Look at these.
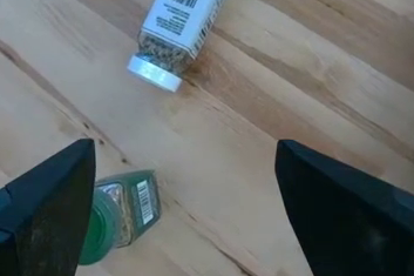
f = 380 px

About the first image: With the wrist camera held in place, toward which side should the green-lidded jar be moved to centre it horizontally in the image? Right
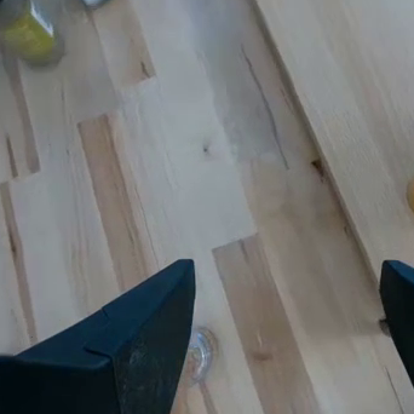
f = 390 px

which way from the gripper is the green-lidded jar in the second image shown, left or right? Left
